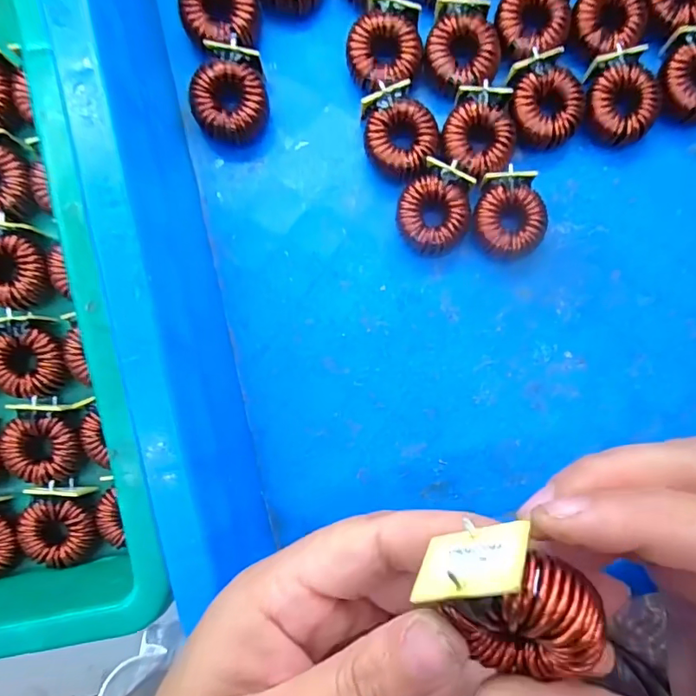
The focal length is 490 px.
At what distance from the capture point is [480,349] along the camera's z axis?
0.26 metres

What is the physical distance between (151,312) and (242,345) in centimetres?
8.6

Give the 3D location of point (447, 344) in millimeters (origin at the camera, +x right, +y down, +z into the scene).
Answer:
(54, 0, 261)

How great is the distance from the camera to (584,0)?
10.40 inches

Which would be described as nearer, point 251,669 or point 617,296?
point 251,669

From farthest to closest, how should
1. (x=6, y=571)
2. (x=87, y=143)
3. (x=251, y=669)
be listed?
(x=6, y=571)
(x=87, y=143)
(x=251, y=669)

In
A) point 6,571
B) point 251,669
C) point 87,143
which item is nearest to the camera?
point 251,669

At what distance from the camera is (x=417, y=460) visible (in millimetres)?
253

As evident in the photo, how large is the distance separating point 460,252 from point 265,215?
0.10m

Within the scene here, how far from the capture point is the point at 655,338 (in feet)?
0.84

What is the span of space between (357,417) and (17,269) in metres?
0.18

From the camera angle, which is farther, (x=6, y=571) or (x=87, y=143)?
(x=6, y=571)

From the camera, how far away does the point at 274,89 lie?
28.1 centimetres

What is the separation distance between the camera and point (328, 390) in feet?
0.85

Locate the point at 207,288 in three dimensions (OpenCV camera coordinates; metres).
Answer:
(-0.063, -0.024, 0.239)

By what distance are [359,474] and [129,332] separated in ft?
0.44

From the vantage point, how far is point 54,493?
0.797 feet

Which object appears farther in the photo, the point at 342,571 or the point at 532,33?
the point at 532,33

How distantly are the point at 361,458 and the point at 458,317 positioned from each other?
0.09 m

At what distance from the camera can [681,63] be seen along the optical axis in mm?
256

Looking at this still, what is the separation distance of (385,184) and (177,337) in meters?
0.14

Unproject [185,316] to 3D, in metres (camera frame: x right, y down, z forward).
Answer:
(-0.062, -0.010, 0.201)

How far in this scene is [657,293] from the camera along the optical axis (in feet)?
0.85
